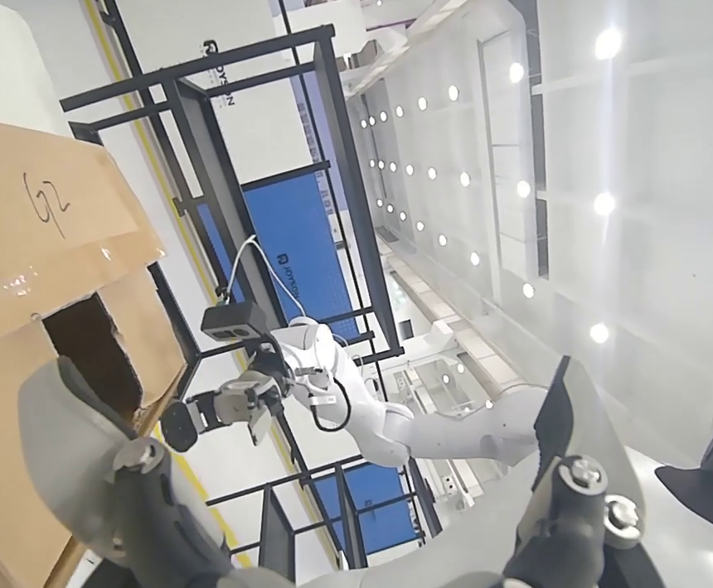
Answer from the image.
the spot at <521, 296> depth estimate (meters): 6.1
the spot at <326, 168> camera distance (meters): 3.1
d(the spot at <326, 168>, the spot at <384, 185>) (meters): 4.1
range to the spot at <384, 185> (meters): 7.1
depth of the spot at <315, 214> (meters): 3.2
